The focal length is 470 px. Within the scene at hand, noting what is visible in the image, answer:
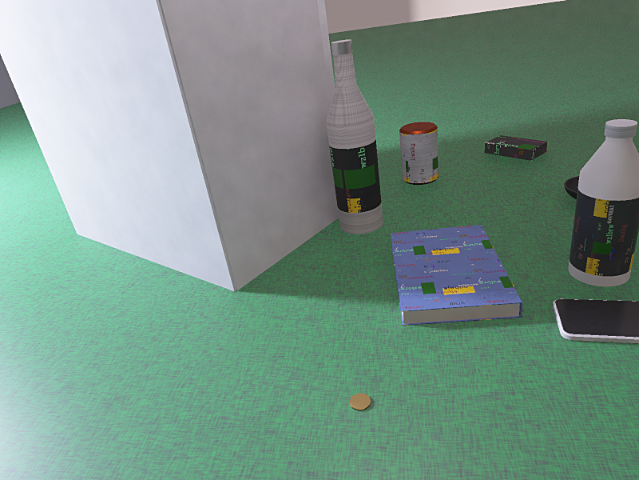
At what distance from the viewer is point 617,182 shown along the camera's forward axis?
0.521 metres

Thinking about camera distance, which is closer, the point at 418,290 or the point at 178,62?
the point at 178,62

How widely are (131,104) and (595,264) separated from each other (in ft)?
2.074

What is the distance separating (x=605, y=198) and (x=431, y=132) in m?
0.415

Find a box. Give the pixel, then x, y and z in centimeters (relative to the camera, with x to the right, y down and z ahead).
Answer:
[516,147], at (41.7, -19.5, 99.4)

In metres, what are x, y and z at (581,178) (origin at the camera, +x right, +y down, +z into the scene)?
(0.310, -0.073, 0.556)

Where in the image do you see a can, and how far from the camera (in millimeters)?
(419,153), 915 millimeters

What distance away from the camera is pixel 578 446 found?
1.306ft

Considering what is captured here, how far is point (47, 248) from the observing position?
3.055 feet

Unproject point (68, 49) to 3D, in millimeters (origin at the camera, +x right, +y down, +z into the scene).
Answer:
(-359, -272, 672)

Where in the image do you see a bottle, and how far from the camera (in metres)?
[353,149], 0.728 metres

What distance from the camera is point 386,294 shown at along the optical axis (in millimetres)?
633

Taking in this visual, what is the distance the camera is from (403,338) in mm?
550

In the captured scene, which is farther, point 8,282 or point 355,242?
point 8,282

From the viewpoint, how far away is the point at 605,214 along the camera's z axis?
0.541 m

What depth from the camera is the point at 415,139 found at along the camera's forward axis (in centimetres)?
90.4

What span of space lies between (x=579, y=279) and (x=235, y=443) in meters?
0.461

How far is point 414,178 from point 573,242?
393 millimetres

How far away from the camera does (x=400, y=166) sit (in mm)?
1062
